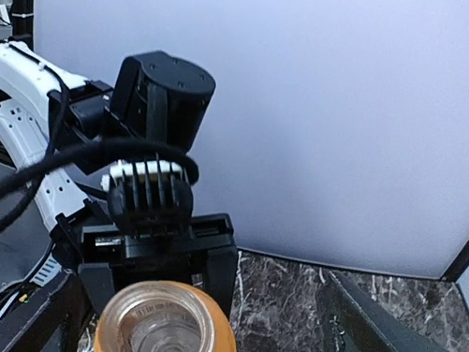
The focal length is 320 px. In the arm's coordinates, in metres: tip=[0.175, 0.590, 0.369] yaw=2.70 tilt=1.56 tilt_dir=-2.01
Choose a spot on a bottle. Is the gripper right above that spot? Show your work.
Bottle: pixel (154, 315)
Spot straight below the gripper: (200, 297)
Gap right in the image ≈ -0.015 m
Gap up in the image ≈ -0.006 m
Image right, in the arm's axes = (cos(yaw), sin(yaw)) = (cos(2.70), sin(2.70)) = (-0.904, 0.427)
Image up, in the arm's axes = (-sin(yaw), cos(yaw)) = (-0.427, -0.904)
Move = gap right × image right + gap up × image up = -0.015 × (-0.904, 0.427) + (-0.006) × (-0.427, -0.904) = (0.016, -0.001) m
Goal = tip + move = (0.175, 0.590) + (0.016, -0.001) = (0.191, 0.589) m
Distance to move = √(0.016² + (-0.001)²) = 0.016 m
Lined up (within 0.02 m)? 0.016 < 0.02, so yes
